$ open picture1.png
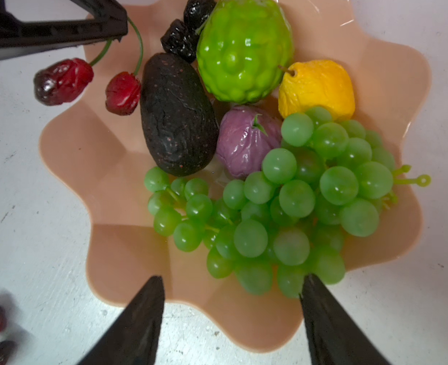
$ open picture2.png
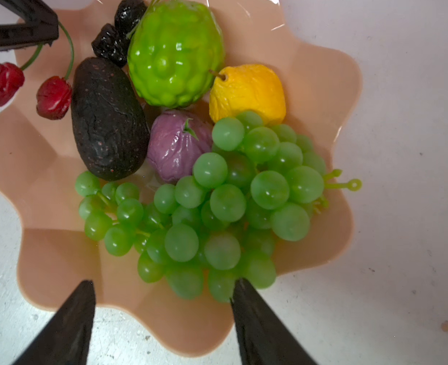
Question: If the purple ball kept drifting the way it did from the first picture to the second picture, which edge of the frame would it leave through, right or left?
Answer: left

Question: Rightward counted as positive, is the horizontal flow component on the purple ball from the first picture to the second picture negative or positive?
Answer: negative

